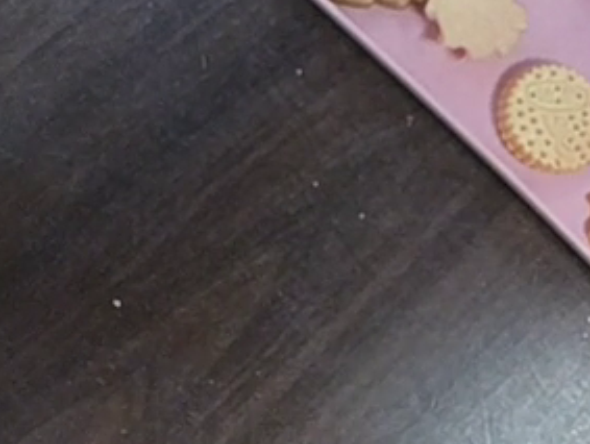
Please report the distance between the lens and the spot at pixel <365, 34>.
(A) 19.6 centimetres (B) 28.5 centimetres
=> B
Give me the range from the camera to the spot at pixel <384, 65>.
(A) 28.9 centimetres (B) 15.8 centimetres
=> A
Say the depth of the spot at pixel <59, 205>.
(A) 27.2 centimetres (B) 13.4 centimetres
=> A
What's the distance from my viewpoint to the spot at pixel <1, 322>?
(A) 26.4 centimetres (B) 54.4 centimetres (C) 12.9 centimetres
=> A
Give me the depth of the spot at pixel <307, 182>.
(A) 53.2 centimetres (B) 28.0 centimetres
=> B
